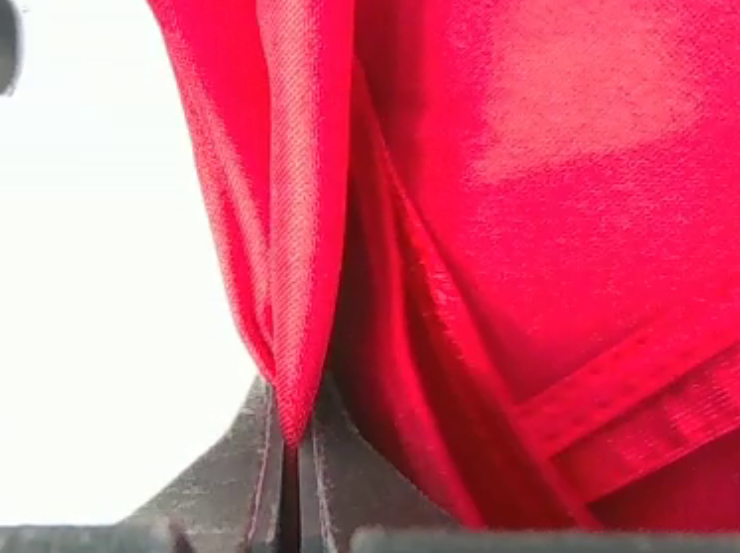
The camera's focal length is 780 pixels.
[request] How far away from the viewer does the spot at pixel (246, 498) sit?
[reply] Depth: 8.4 cm.
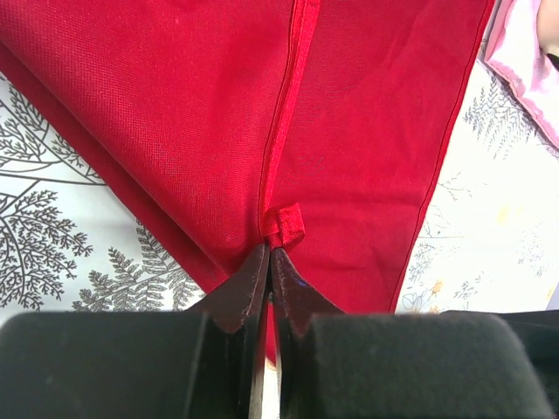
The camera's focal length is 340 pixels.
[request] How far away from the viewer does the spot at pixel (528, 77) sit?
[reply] Depth: 26.8 cm.
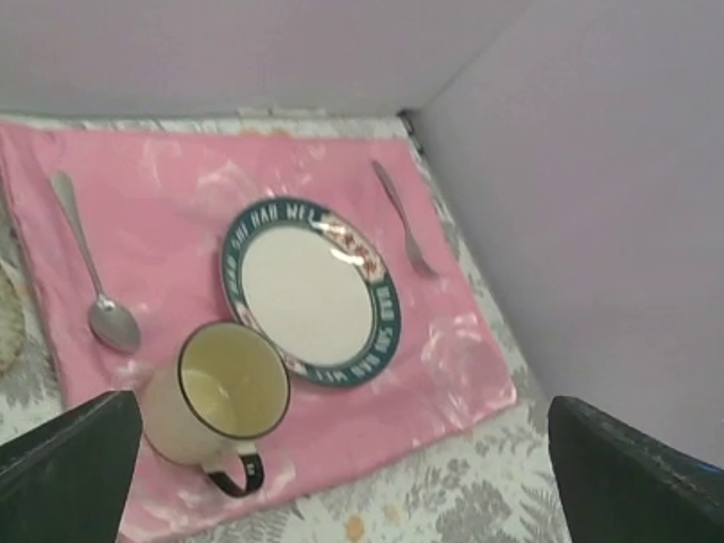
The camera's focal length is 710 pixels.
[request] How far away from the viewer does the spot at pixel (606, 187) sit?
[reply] Depth: 80.0 cm.
